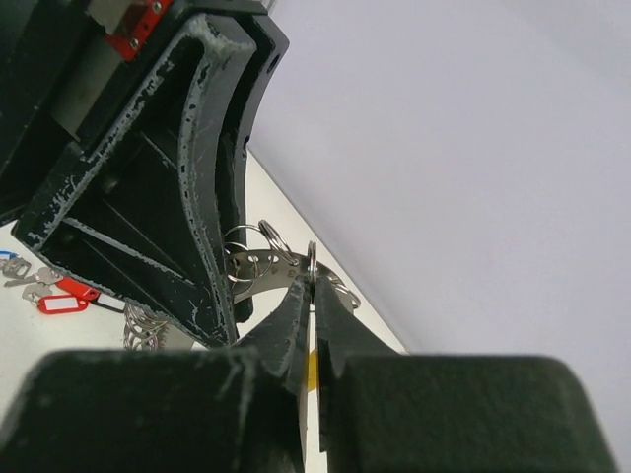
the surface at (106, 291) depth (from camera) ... 13.9 cm
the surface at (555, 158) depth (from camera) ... 56.8 cm
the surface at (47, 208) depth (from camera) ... 11.6 cm
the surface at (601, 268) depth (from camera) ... 55.4 cm
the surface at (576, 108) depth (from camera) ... 54.4 cm
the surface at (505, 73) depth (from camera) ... 58.8 cm
